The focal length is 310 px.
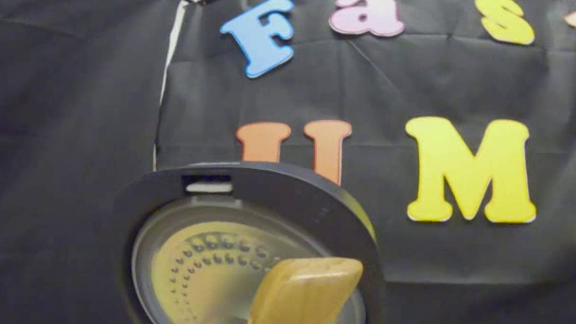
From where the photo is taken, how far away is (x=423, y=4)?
78.0 centimetres

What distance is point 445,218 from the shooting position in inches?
26.14

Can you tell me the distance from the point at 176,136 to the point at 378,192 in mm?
616

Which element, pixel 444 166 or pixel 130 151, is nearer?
pixel 444 166

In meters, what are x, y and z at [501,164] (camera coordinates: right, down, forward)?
(0.555, -0.020, 0.649)

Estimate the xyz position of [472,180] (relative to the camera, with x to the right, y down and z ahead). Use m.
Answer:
(0.466, 0.033, 0.666)

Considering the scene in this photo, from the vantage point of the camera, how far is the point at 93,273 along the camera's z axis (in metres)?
0.641

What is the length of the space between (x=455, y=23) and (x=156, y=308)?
1.045 meters

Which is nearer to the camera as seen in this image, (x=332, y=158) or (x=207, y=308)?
(x=207, y=308)

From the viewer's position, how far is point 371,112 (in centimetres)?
78.1

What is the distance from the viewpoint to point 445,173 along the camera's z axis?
0.693 m

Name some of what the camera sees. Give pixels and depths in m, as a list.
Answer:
- smooth wooden spoon (291, 319): 0.081 m

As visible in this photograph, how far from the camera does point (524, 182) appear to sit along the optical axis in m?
0.613

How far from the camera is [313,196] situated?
14.2 cm

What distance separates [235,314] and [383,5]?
1008 millimetres

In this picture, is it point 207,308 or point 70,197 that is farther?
point 70,197

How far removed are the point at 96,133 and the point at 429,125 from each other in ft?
2.946

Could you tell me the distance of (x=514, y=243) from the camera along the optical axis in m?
0.578
